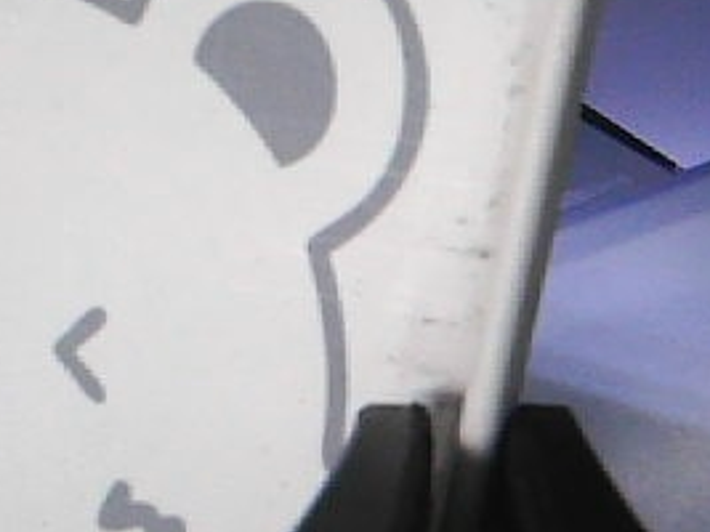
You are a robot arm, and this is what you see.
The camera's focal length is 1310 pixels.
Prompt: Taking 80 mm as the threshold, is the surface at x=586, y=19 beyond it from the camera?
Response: yes

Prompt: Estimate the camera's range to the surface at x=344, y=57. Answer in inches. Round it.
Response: 5 in

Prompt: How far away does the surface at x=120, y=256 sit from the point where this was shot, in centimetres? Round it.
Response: 14 cm

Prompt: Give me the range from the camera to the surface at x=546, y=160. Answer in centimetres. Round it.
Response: 12 cm

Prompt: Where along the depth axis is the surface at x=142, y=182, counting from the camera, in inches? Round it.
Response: 5 in

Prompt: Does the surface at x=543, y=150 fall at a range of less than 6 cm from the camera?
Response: no

